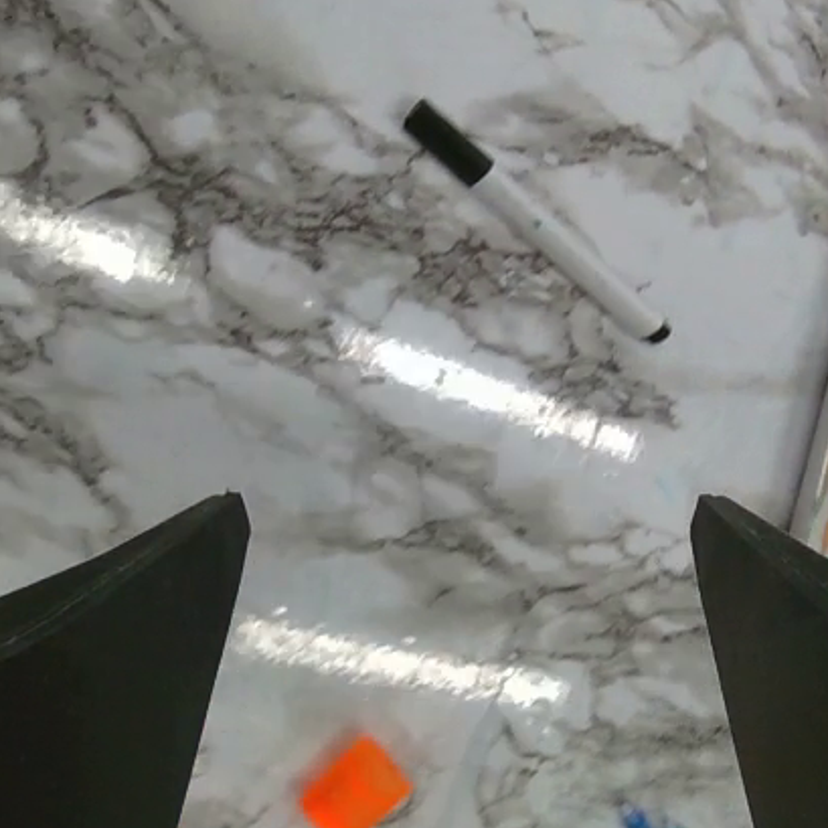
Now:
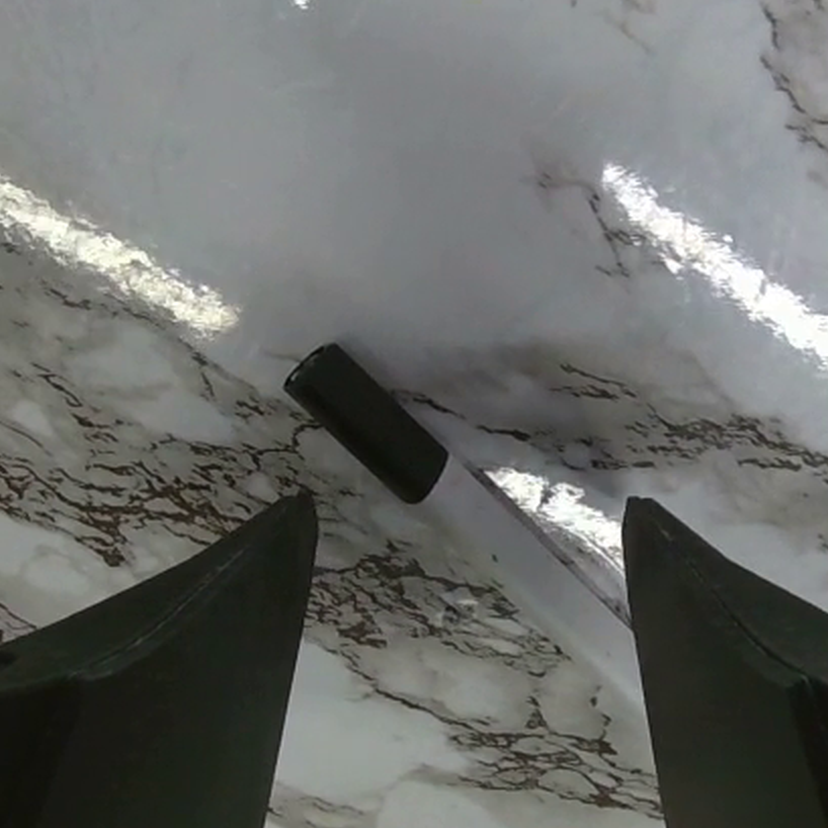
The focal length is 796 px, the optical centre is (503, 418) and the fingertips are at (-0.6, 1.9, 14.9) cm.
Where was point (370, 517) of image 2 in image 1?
[455, 213]
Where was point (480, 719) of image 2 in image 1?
[541, 357]
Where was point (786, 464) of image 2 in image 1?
[650, 151]
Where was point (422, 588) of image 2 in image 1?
[490, 259]
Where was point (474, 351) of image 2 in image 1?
[488, 102]
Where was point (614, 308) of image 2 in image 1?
[548, 71]
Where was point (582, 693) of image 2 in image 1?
[592, 325]
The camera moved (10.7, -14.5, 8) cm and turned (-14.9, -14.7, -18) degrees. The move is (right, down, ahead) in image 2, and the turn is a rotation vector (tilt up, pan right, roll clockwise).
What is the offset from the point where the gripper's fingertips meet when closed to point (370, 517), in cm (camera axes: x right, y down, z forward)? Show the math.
Same point in image 1: (455, 213)
Lens distortion: small
Corrected for the turn = (455, 213) rotated by (14.9, 14.7, 18) degrees = (777, -8)
Shift in y = -8 - 517 = -525 px
Pixels from centre = -8 - 418 = -426 px
Depth = (focal length × move down - pixels from centre × move ahead) / shift = (796 × (-14.5) - (-426) × 8) / (-525) = (-11542 - (-3408)) / (-525) = -8134 / (-525) = 15.5 cm
Right of the camera = (x - centre x) × depth / focal length = (370 - 503) × 15.5 / 796 = -2.6 cm
Down from the camera = (y - centre y) × depth / focal length = (517 - 418) × 15.5 / 796 = 1.9 cm
Offset = (right, down, depth) - fingertips = (-2.6, 1.9, 15.5) - (-0.6, 1.9, 14.9) = (-2.0, 0.0, 0.6) cm
Between the fingers? yes
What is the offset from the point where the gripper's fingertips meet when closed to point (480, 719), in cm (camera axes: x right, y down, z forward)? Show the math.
Same point in image 1: (541, 357)
Lens distortion: small
Corrected for the turn = (541, 357) rotated by (14.9, 14.7, 18) degrees = (813, 184)
Shift in y = 184 - 719 = -535 px
Pixels from centre = 184 - 418 = -234 px
Depth = (focal length × move down - pixels from centre × move ahead) / shift = (796 × (-14.5) - (-234) × 8) / (-535) = (-11542 - (-1872)) / (-535) = -9670 / (-535) = 18.1 cm
Right of the camera = (x - centre x) × depth / focal length = (480 - 503) × 18.1 / 796 = -0.5 cm
Down from the camera = (y - centre y) × depth / focal length = (719 - 418) × 18.1 / 796 = 6.8 cm
Offset = (right, down, depth) - fingertips = (-0.5, 6.8, 18.1) - (-0.6, 1.9, 14.9) = (0.1, 4.9, 3.2) cm
Between the fingers? no
